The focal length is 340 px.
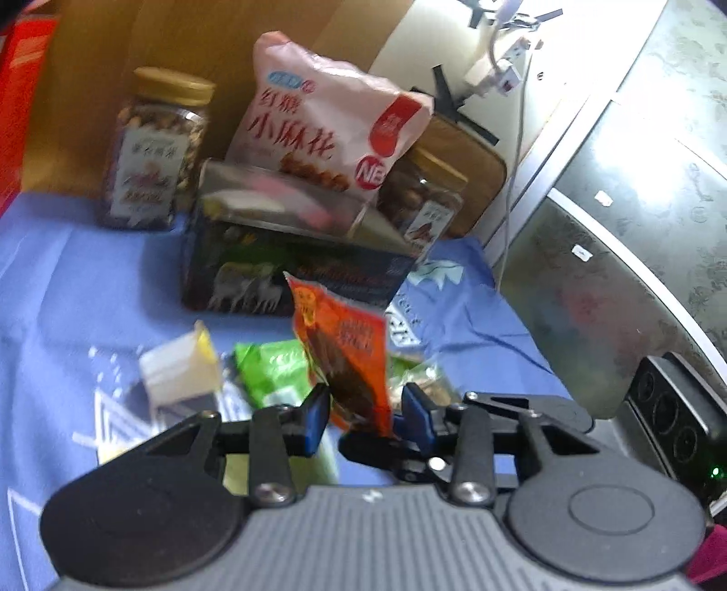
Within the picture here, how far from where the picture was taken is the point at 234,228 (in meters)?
0.213

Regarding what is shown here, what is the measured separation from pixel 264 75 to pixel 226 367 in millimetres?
293

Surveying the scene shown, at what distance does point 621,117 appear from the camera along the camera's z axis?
45.3cm

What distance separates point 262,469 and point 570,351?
0.648m

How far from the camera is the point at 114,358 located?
16.6 centimetres

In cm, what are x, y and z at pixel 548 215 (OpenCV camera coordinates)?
(35.5, -19.5, 59.8)

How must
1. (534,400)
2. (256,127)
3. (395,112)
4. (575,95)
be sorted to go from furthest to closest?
1. (575,95)
2. (395,112)
3. (256,127)
4. (534,400)

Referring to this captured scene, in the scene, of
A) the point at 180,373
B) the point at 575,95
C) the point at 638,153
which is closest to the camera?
the point at 180,373

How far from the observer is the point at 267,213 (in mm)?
237

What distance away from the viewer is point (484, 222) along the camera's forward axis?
2.261 feet

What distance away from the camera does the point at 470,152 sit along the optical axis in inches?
20.45

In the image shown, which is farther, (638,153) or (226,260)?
(638,153)

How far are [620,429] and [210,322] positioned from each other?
0.296 metres

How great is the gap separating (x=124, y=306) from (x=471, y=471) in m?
0.244

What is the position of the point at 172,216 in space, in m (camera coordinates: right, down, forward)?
(-0.206, -0.099, 0.295)

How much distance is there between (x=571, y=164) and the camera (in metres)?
0.548

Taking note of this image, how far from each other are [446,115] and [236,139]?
1.068 ft

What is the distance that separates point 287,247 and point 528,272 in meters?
0.548

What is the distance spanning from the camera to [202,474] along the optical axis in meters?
0.060

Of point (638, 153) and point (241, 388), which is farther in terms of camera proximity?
point (638, 153)

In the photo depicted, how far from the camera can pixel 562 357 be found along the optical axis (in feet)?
1.907

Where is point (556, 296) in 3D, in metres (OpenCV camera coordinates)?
(0.361, -0.031, 0.592)

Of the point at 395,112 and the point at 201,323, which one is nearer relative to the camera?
the point at 201,323
